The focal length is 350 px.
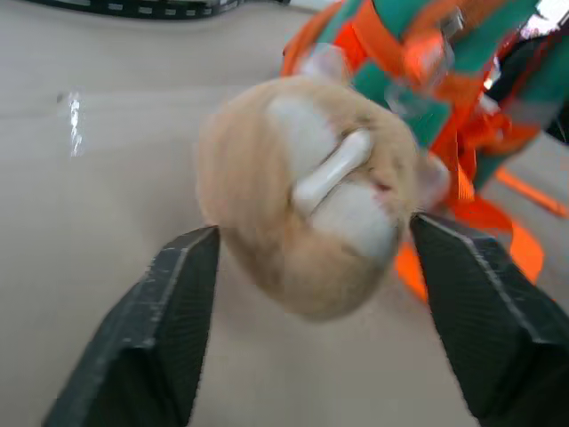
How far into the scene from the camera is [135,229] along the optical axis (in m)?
0.16

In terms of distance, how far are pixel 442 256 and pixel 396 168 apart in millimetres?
32

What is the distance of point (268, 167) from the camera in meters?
0.10

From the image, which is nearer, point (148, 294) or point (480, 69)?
point (148, 294)

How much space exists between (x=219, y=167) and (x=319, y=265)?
0.130 ft

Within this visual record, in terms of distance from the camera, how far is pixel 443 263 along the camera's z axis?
0.281ft

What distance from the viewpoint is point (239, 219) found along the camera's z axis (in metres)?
0.10

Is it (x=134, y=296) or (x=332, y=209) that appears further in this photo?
(x=332, y=209)

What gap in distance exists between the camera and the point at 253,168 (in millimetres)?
97

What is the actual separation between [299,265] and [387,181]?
0.04 meters

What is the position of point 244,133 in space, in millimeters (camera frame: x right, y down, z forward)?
(-11, -23, 99)

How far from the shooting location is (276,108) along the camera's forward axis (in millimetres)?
98

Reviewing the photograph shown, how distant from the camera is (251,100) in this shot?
102 mm

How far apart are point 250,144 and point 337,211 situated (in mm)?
30

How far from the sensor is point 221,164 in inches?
3.95

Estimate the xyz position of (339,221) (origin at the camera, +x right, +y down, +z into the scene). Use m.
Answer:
(0.015, 0.002, 0.094)

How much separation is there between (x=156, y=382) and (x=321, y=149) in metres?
0.07

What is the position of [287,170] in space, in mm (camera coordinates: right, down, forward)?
(1, -12, 95)

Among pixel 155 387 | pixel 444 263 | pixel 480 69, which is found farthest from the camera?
pixel 480 69

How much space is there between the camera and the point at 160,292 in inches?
2.57

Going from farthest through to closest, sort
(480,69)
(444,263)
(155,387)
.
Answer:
(480,69)
(444,263)
(155,387)

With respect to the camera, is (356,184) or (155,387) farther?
(356,184)
